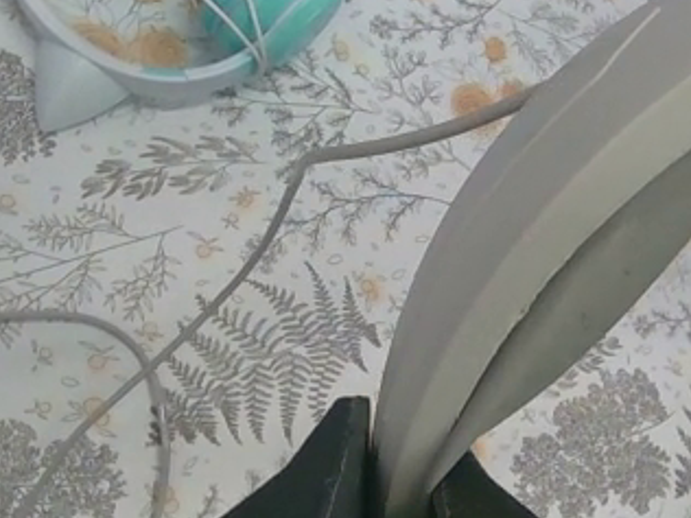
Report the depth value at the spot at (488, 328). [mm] About 99 millimetres from the camera.
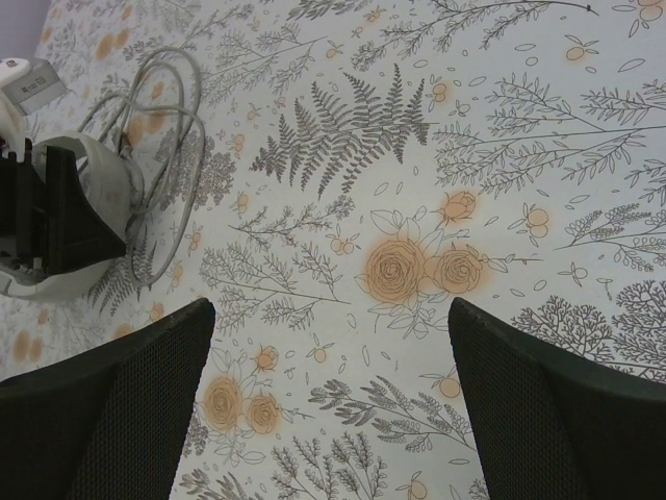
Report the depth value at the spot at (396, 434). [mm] About 241 millimetres from the camera.
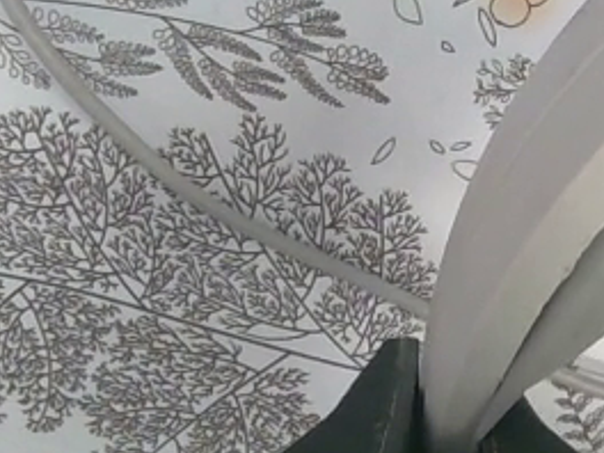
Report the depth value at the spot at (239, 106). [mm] About 200 millimetres from the camera.
